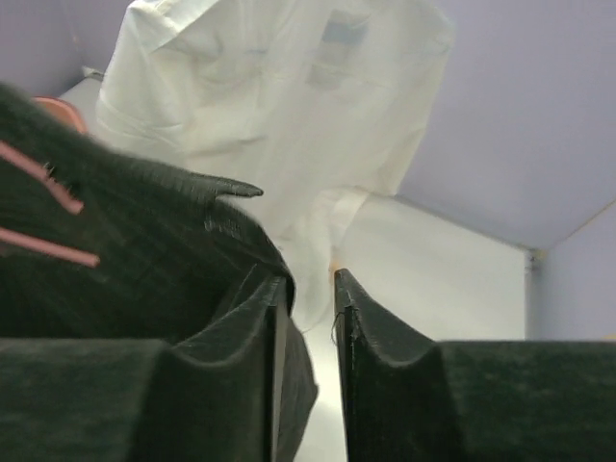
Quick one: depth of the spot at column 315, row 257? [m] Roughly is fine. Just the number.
0.69

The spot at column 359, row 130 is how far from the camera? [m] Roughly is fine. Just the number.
0.55

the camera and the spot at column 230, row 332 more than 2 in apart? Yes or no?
yes

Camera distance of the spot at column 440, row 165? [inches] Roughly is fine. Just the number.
32

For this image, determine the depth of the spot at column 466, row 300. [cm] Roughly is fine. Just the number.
75

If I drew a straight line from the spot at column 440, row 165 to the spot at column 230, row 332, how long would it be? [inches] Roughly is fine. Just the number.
31

